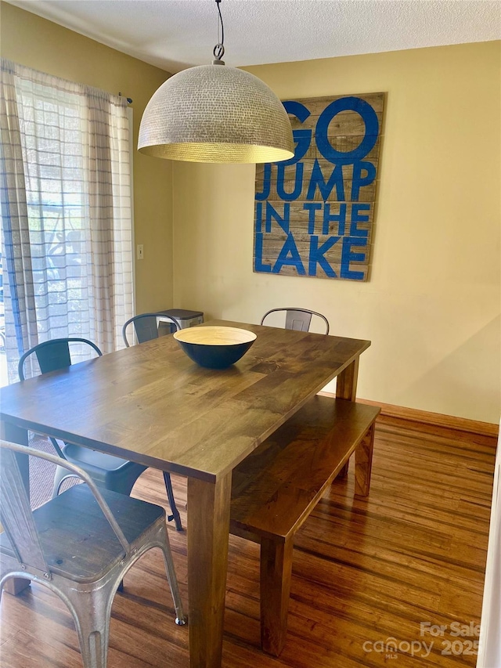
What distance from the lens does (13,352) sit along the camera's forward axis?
9.23 ft

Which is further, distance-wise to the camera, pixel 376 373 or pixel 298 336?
pixel 376 373

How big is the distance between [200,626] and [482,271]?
110 inches

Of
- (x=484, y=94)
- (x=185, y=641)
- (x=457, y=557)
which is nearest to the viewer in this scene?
(x=185, y=641)

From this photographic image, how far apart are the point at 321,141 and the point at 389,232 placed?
826mm

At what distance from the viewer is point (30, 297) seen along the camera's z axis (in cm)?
287

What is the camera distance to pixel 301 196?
12.0ft

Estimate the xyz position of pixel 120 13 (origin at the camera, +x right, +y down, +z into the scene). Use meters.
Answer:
(-0.73, -1.81, 2.75)

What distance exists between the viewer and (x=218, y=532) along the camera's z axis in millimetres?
1347

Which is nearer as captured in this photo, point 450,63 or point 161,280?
point 450,63

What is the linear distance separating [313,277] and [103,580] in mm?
2789

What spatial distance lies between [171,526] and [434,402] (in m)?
2.14

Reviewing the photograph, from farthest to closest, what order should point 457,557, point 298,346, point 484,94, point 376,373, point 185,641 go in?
point 376,373 > point 484,94 > point 298,346 > point 457,557 > point 185,641

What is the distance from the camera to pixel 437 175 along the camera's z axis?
327 centimetres

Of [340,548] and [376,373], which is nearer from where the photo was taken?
[340,548]

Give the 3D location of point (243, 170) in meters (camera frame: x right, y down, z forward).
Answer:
(-0.05, -1.30, 3.86)

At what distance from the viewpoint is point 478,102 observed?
3.08 m

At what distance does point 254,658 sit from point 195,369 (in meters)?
1.06

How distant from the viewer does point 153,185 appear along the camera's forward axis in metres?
3.91

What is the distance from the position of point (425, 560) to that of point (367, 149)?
2.61 meters

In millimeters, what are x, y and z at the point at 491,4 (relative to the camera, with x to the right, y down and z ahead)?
(1219, -1669, 2471)

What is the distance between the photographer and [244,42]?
124 inches

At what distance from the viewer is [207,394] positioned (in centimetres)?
179
